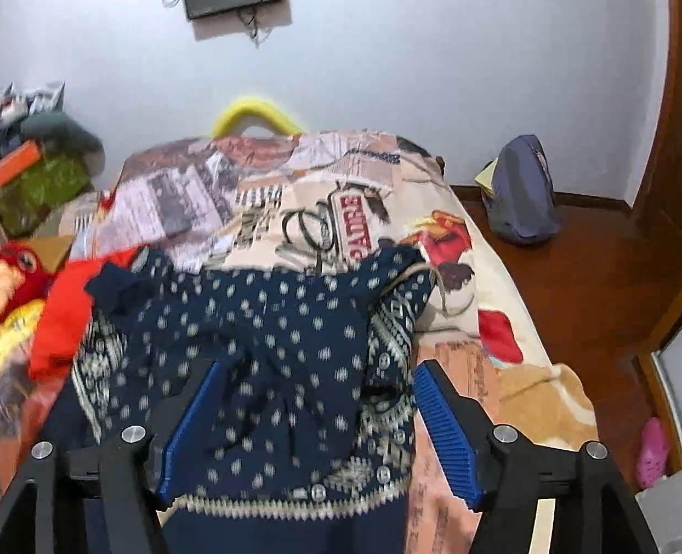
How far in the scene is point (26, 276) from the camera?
0.511m

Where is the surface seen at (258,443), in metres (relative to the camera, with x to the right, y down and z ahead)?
(-0.070, 0.145, 0.264)

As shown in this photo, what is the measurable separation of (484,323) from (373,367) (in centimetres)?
20.9

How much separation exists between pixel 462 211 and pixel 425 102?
89.0 centimetres

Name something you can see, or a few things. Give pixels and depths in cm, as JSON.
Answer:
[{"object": "grey bag", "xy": [523, 193], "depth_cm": 123.1}]

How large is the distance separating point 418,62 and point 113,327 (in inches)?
53.32

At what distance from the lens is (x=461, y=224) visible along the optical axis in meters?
0.571

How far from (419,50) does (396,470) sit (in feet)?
4.549

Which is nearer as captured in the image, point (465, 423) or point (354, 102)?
point (465, 423)

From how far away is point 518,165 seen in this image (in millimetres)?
1236

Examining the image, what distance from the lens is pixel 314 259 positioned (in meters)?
0.461

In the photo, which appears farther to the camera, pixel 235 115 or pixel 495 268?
pixel 235 115

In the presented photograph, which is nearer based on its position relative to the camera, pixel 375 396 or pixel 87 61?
pixel 375 396

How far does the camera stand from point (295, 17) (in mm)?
1019

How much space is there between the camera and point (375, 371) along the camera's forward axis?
0.314 m

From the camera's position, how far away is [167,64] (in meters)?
1.113

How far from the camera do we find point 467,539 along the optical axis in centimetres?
21.4

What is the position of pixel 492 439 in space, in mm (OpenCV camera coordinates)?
(40, 41, 74)
